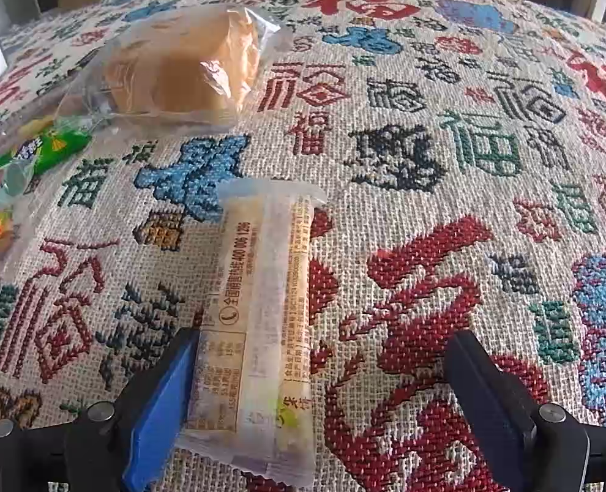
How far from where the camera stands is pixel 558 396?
0.326 feet

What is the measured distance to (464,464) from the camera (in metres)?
0.092

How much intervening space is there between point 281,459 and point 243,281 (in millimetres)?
55

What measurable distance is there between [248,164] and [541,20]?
1.369 feet

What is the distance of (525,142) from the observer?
6.81 inches

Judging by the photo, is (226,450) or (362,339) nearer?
(226,450)

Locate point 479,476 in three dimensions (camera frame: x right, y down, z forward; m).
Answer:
(0.052, 0.070, 0.089)

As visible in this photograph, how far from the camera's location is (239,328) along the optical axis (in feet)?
0.353

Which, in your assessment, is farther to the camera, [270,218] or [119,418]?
[270,218]

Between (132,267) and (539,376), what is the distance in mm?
156

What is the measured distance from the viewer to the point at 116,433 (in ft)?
0.210

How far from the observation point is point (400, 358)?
115mm

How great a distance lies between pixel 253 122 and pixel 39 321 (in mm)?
143

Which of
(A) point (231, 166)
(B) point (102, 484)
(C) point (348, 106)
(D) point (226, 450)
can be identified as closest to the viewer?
(B) point (102, 484)

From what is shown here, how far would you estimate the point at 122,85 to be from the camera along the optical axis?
15.6cm

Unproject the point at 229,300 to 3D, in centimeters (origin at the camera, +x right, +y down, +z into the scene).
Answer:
(-2.2, 1.7, 11.4)

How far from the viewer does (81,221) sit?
0.158 metres

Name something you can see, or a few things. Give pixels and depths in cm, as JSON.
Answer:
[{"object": "worktop", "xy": [511, 211], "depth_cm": 15.0}, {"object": "cracker pack", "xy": [260, 321], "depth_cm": 10.9}]
